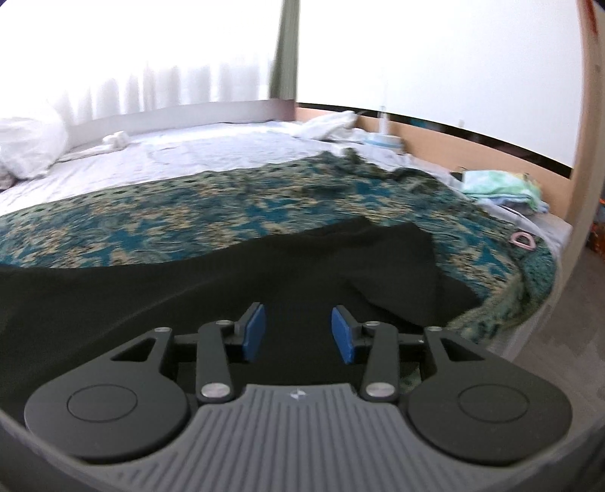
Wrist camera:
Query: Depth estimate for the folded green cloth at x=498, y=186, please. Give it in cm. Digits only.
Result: 50.0
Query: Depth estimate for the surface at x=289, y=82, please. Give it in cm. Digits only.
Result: 161.1
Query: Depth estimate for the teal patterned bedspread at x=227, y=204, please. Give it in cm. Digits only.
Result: 48.1
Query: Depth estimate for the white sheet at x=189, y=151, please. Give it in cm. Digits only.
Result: 89.3
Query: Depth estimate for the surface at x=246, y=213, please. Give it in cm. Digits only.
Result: 44.8
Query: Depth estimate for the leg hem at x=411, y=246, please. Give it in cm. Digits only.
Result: 34.2
